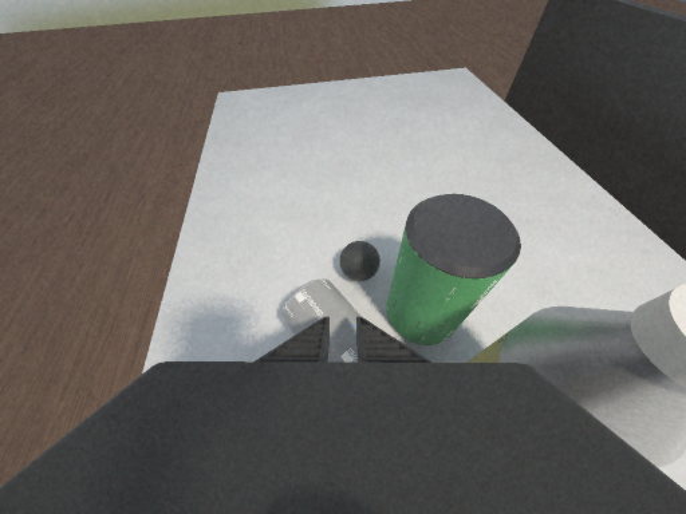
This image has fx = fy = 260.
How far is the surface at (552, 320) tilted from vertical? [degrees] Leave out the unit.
29
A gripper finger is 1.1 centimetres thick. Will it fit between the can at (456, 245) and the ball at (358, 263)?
Yes.
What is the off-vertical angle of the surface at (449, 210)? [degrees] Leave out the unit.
90
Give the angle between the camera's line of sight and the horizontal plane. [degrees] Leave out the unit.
54
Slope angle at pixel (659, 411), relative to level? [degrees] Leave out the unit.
61
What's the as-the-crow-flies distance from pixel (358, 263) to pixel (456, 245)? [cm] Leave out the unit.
11.1
